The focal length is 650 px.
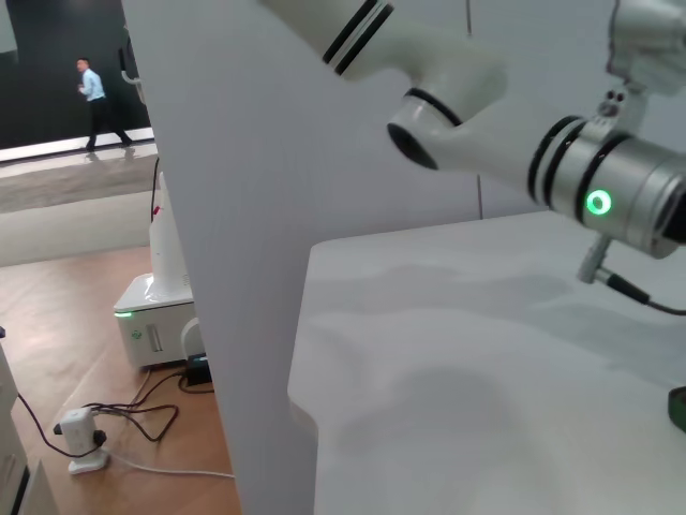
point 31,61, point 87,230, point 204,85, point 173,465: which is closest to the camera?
point 204,85

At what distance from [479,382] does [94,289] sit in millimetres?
3182

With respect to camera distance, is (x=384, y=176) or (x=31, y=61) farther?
(x=31, y=61)

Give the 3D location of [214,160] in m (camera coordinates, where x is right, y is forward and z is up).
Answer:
(-0.167, 0.803, 0.123)

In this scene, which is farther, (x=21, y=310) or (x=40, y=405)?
(x=21, y=310)

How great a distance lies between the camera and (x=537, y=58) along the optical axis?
0.781 meters

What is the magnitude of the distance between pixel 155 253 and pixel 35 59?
13.603 ft

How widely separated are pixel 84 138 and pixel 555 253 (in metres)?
5.779

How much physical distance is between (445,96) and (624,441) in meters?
0.233

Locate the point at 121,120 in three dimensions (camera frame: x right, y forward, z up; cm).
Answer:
(-203.4, 582.0, 124.2)

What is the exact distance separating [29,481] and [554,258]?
4.370 feet

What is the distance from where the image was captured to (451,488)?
0.337 metres

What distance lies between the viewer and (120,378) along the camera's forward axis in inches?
91.74

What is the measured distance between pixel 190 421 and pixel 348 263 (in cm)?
147.8

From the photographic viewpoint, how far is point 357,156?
2.651 ft

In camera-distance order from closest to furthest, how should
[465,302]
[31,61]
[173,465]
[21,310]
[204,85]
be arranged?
[465,302] → [204,85] → [173,465] → [21,310] → [31,61]

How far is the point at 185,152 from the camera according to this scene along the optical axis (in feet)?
2.622

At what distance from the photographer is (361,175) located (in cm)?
81.6

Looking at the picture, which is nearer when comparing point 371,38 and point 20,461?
point 371,38

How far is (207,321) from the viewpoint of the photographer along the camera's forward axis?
875 mm

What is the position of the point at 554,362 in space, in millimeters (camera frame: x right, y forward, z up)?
(141, 450, -70)

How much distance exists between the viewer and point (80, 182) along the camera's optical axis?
18.513 ft

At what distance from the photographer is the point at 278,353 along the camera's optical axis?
0.890 meters
